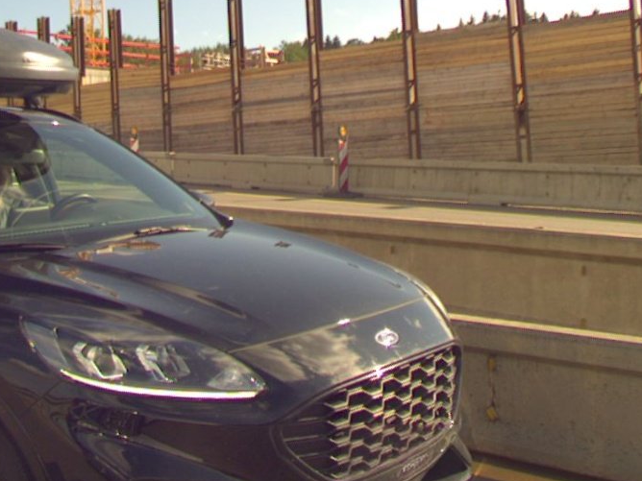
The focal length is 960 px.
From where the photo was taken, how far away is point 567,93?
25.1m

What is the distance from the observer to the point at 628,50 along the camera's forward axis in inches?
954

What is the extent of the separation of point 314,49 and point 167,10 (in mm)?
6295

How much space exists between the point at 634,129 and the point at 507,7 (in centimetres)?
448

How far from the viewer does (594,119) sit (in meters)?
24.8

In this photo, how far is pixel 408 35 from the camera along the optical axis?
89.8 ft

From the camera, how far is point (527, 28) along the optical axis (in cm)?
2544

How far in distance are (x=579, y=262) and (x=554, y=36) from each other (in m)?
19.8

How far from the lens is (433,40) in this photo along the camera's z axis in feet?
88.0

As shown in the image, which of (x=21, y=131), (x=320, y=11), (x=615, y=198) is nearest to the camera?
(x=21, y=131)

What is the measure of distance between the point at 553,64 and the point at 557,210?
8026mm

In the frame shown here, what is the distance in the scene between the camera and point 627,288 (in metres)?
6.25

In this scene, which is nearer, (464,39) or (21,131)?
(21,131)

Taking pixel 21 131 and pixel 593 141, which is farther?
pixel 593 141

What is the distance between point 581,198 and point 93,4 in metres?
63.0

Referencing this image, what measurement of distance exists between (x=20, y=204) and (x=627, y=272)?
3713 mm

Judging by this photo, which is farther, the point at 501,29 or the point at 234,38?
the point at 234,38

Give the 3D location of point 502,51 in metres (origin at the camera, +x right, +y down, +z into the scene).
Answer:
(4.73, -4.90, 25.81)

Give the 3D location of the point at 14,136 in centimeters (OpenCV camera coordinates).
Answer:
(-154, -50, 466)

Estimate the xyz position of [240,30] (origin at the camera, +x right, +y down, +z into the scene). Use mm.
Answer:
(-2615, -6655, 30666)

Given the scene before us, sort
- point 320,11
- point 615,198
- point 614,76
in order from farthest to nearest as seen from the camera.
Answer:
point 320,11 > point 614,76 > point 615,198

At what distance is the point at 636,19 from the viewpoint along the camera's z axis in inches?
947

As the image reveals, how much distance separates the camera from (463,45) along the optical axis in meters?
26.4
